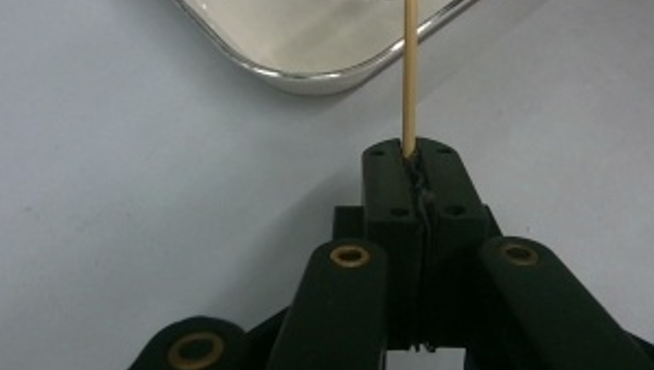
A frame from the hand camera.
How far away from the viewer does pixel x=191, y=209 sit (meters)? Digits only. -> 0.127
How far away from the viewer does pixel x=147, y=141 sit (meters)? Digits only. -> 0.135
How far away from the viewer does pixel x=611, y=7 sit (meters)? Digits only. -> 0.146
How far away from the viewer does pixel x=154, y=66 sit (meters)? Digits only. -> 0.144
How far away from the viewer does pixel x=84, y=68 sit (meters)? Digits only. -> 0.144
How far away from the viewer does pixel x=361, y=268 sit (meters)? Digits only. -> 0.068
Depth to pixel x=191, y=176, please. In meters, please. Digits only. -> 0.130
